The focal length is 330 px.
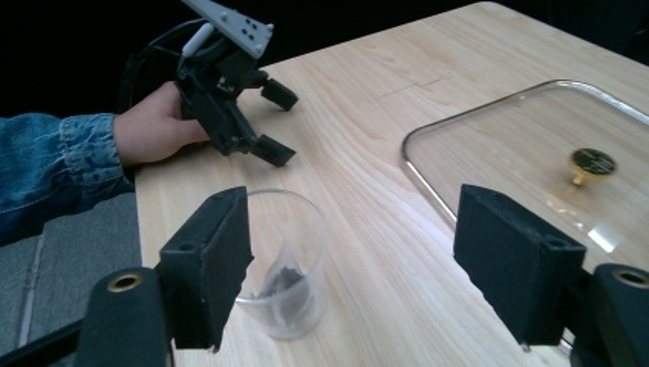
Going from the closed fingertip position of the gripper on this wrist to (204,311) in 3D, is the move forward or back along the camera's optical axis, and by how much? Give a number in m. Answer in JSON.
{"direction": "back", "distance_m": 0.044}

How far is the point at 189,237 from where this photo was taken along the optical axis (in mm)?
72

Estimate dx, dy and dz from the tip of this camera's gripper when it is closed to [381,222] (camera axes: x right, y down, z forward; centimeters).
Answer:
(4.1, 2.7, 17.5)

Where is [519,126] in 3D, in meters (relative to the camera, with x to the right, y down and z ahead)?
(0.208, -0.061, 0.351)

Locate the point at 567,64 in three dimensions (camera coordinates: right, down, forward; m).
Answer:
(0.307, -0.150, 0.417)

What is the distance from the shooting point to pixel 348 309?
240 mm

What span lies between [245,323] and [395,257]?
0.405 feet

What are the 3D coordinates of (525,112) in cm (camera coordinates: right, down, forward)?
(22.3, -7.8, 36.5)

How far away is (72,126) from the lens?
31.0 centimetres

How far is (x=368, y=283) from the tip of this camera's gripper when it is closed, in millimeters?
157

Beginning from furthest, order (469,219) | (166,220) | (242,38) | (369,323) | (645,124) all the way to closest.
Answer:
(645,124)
(166,220)
(242,38)
(369,323)
(469,219)

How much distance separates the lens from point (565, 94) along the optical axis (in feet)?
1.25

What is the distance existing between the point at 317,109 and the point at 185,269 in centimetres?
35.5

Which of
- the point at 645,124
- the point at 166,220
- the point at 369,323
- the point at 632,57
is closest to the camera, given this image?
the point at 369,323

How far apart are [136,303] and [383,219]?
24.6cm

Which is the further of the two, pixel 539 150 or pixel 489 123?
pixel 489 123

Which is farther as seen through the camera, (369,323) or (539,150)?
(539,150)

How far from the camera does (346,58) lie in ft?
1.57

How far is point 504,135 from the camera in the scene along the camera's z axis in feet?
1.13

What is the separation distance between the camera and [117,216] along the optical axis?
46.17 inches

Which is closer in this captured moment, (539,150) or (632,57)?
(539,150)

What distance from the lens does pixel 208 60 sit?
0.939 ft

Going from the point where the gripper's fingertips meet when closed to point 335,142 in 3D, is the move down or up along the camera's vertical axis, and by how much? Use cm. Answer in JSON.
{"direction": "up", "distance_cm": 5.0}

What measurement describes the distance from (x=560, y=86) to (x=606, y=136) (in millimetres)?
90

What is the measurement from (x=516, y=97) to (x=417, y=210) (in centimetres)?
20.8

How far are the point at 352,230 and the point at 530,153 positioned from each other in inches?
7.66

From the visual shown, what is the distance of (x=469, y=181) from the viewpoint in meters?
0.31
